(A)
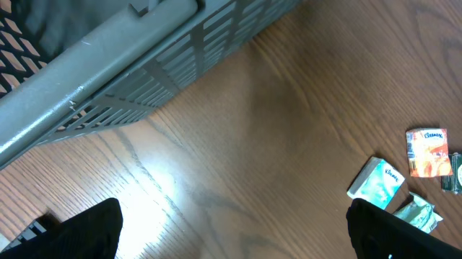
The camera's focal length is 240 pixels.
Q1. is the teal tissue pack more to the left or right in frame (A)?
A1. right

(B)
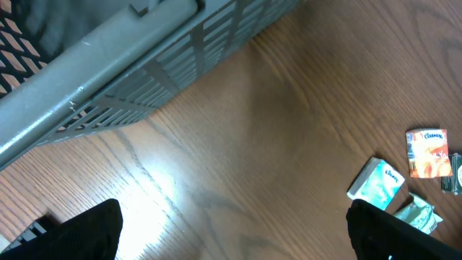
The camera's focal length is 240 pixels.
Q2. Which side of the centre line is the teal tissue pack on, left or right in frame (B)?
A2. right

